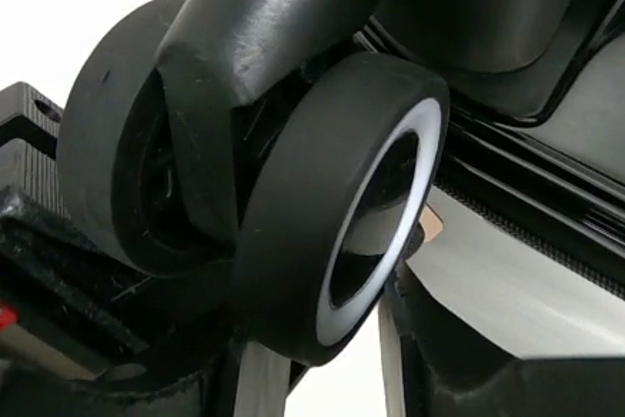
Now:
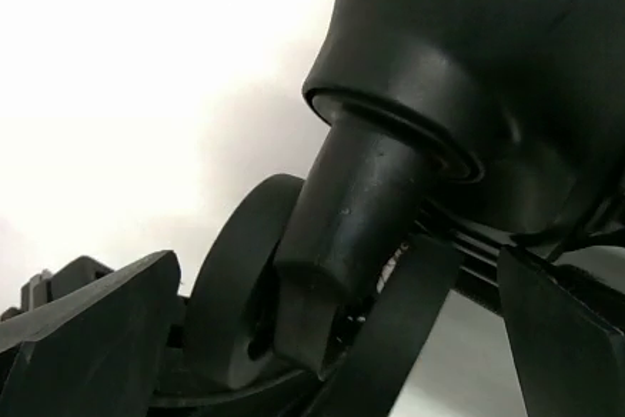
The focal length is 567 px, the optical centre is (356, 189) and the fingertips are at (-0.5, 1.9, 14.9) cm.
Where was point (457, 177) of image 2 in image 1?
out of view
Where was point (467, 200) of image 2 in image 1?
[434, 33]
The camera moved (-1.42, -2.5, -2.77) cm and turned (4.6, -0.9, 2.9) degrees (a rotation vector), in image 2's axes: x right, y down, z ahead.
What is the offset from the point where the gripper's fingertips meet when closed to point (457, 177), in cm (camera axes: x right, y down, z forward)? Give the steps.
Match in image 1: out of view, so can't triangulate
Depth by eye ≈ 13.1 cm
Right of the camera = (x − centre x) × depth / focal length = (457 − 356) × 13.1 / 567 = 2.3 cm
Down from the camera = (y − centre y) × depth / focal length = (177 − 189) × 13.1 / 567 = -0.3 cm
Offset = (right, down, depth) − fingertips = (2.3, -0.3, 13.1) − (-0.5, 1.9, 14.9) = (2.8, -2.2, -1.8) cm
Is that point where the fingertips would close? no
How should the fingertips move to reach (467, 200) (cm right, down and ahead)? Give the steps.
Match in image 1: (434, 33)
Lens distortion: small
Corrected for the turn = (434, 33) rotated by (-4.6, 0.9, -2.9) degrees = (435, 77)
Shift in y = 77 − 200 = -123 px
Pixels from centre = 77 − 189 = -112 px
Depth = (focal length × move down − pixels from centre × move ahead) / shift = (567 × (-2.5) − (-112) × (-2.77)) / (-123) = (-1417.5 − 310.24) / (-123) = -1727.74 / (-123) = 14.0 cm
Right of the camera = (x − centre x) × depth / focal length = (467 − 356) × 14.0 / 567 = 2.7 cm
Down from the camera = (y − centre y) × depth / focal length = (200 − 189) × 14.0 / 567 = 0.3 cm
Offset = (right, down, depth) − fingertips = (2.7, 0.3, 14.0) − (-0.5, 1.9, 14.9) = (3.2, -1.6, -0.9) cm
Is that point where the fingertips would close? maybe
